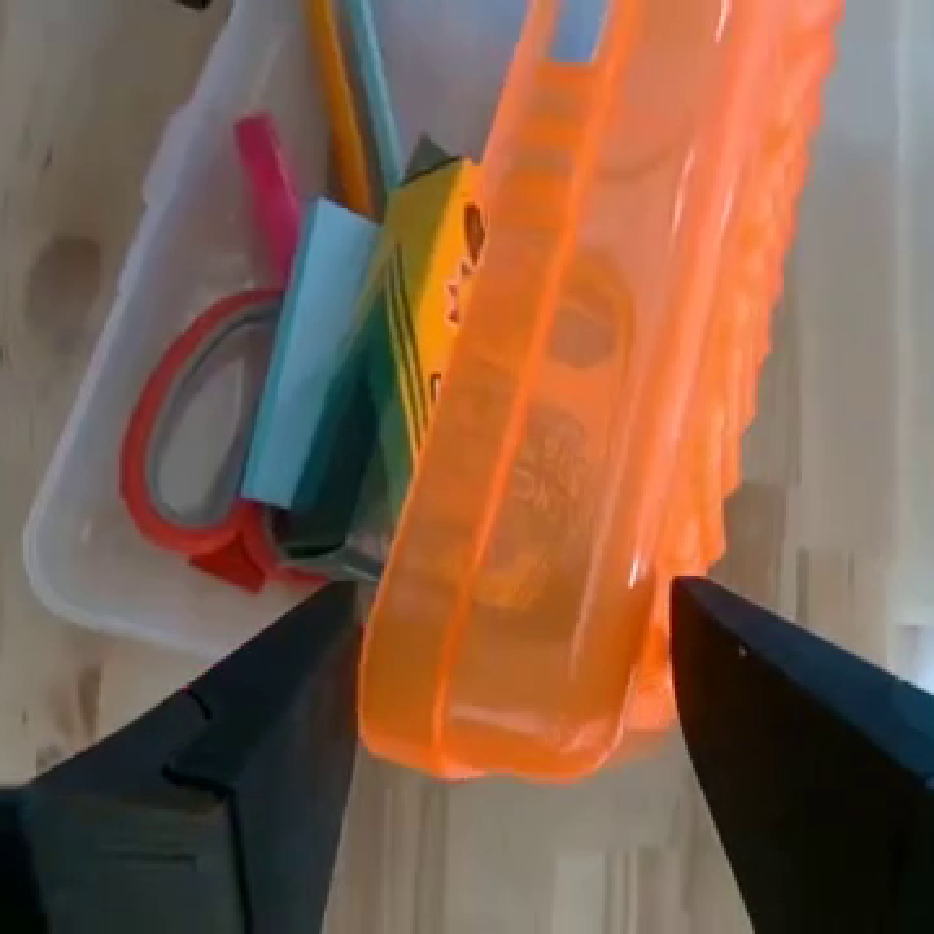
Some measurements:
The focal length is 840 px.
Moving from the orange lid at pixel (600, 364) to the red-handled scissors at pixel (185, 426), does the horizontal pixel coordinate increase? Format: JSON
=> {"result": "no"}
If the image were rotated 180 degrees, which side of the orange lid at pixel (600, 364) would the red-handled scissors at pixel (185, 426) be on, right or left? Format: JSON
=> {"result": "right"}
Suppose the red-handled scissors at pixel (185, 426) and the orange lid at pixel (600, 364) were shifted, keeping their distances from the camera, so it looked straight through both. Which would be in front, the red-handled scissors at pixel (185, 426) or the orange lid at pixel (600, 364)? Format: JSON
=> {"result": "the orange lid"}
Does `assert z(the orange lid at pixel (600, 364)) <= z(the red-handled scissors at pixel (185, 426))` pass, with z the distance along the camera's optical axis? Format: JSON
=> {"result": "yes"}
